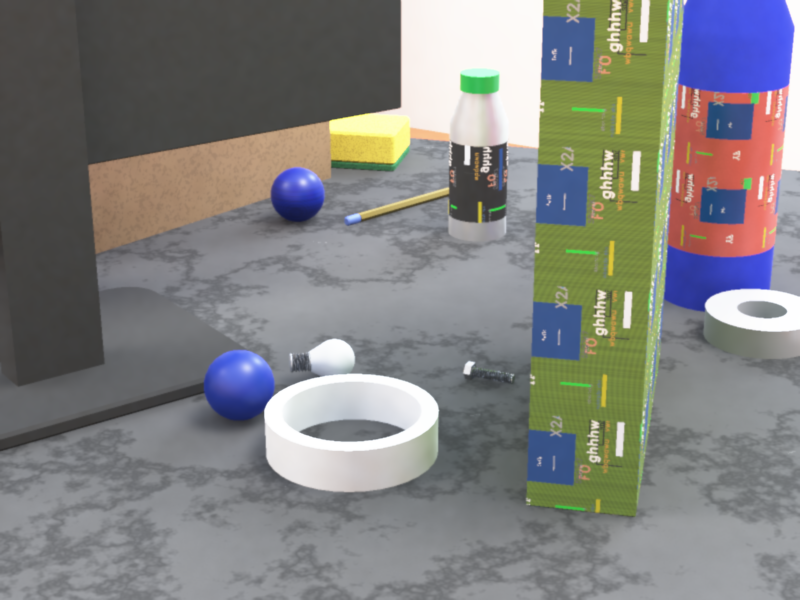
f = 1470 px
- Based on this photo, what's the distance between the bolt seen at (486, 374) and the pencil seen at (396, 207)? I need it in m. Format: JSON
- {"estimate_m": 0.332}
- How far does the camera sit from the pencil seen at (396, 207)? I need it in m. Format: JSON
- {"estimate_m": 1.186}
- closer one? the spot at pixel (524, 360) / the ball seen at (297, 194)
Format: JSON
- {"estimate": "spot at pixel (524, 360)"}
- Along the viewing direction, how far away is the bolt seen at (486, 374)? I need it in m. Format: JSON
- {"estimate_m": 0.881}
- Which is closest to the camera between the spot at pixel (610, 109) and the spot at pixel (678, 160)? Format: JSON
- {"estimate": "spot at pixel (610, 109)"}
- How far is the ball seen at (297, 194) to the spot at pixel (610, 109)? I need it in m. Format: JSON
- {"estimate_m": 0.509}
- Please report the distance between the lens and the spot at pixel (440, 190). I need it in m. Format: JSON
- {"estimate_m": 1.221}
